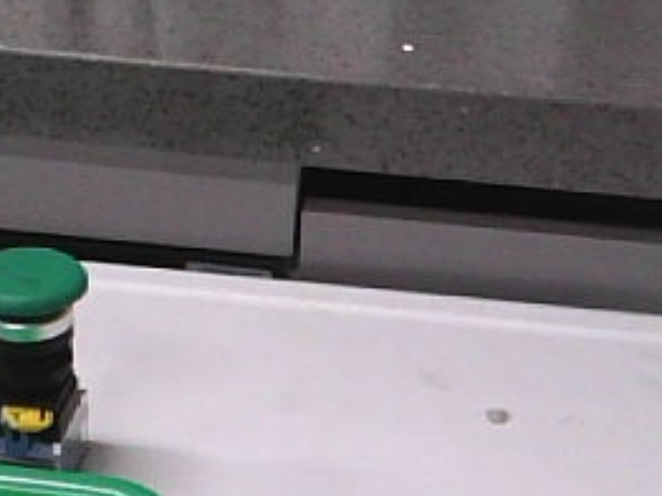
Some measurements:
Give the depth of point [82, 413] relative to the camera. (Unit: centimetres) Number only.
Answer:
41.5
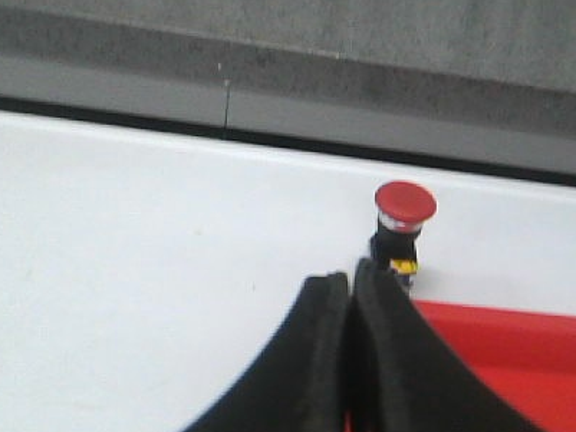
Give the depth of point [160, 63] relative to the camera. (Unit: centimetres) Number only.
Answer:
54.7
